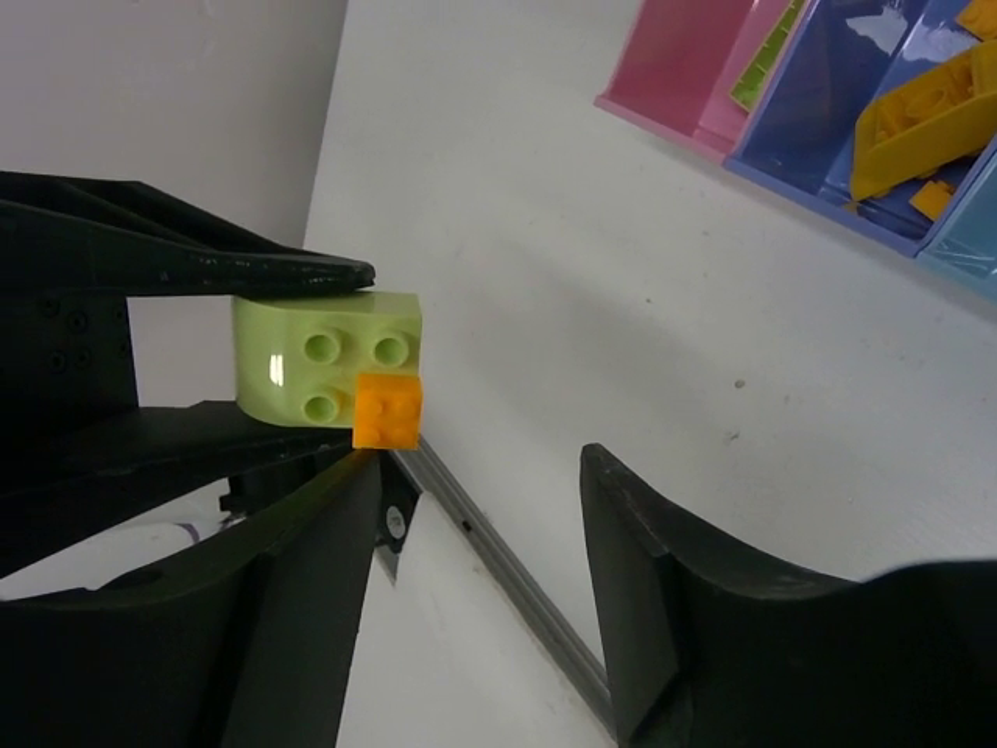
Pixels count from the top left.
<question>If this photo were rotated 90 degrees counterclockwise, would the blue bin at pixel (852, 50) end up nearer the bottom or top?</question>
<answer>top</answer>
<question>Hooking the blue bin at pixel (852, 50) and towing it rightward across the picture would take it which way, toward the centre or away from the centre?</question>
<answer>away from the centre</answer>
